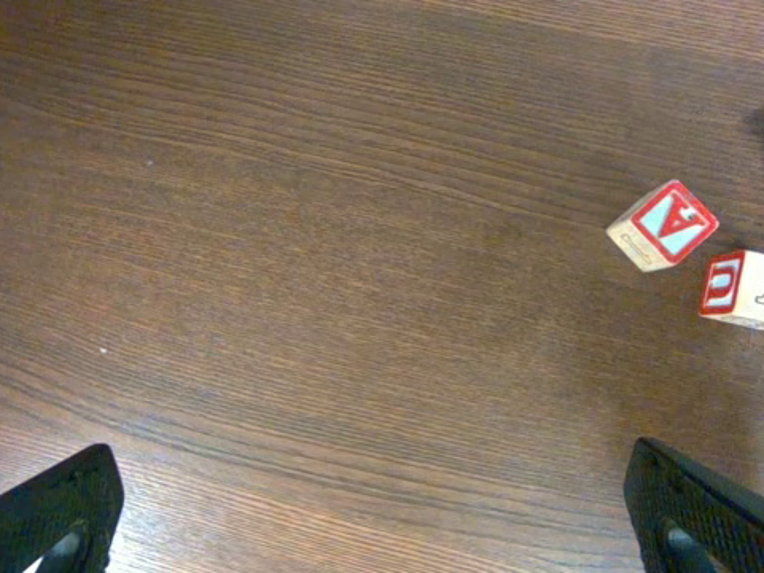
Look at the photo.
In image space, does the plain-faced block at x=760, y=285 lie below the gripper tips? No.
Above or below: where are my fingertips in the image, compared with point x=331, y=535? The fingertips appear above point x=331, y=535 in the image.
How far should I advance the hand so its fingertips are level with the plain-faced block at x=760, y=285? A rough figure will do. About 14 centimetres, forward only.
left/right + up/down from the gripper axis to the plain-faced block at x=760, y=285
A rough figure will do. Move 17 centimetres right and 3 centimetres down.
